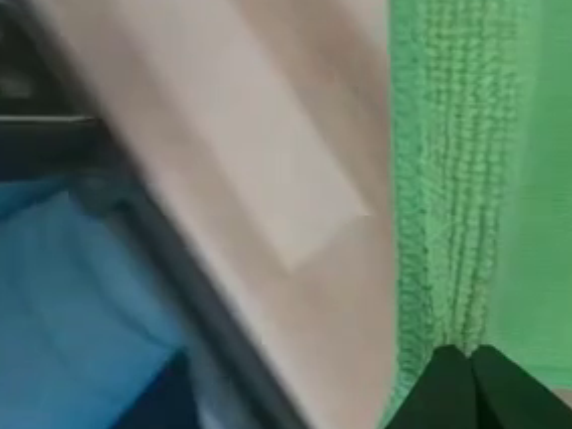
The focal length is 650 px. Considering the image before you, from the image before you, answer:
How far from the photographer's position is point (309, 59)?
193 millimetres

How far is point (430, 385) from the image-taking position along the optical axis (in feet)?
0.28

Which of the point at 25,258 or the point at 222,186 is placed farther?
the point at 25,258

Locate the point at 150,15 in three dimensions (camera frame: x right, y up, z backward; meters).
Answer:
(-0.040, 0.060, -0.213)

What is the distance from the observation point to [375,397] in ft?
0.63

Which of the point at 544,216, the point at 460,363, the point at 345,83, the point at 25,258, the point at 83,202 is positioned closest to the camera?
the point at 460,363

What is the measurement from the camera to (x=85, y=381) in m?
0.49

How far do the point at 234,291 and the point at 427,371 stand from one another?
4.85 inches

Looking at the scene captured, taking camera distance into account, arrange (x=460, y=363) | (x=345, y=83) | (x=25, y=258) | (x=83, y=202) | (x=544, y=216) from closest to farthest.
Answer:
1. (x=460, y=363)
2. (x=544, y=216)
3. (x=345, y=83)
4. (x=83, y=202)
5. (x=25, y=258)

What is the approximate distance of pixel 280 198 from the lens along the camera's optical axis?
20.0 centimetres

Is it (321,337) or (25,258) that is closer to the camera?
(321,337)

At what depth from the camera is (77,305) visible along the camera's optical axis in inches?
18.89

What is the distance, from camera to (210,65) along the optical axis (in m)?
0.21

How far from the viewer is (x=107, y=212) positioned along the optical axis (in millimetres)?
224

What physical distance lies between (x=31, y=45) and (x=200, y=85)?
0.05 m

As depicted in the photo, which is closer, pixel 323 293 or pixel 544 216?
pixel 544 216

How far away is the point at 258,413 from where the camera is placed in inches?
8.17

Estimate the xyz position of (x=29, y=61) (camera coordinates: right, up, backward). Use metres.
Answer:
(-0.072, 0.043, -0.204)

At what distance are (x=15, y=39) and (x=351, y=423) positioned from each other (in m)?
0.15

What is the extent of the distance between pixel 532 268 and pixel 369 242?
0.159 feet

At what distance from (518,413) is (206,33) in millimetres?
161

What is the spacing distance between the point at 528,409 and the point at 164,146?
0.528ft

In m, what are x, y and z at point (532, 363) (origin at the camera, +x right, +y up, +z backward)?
(0.066, -0.040, -0.166)
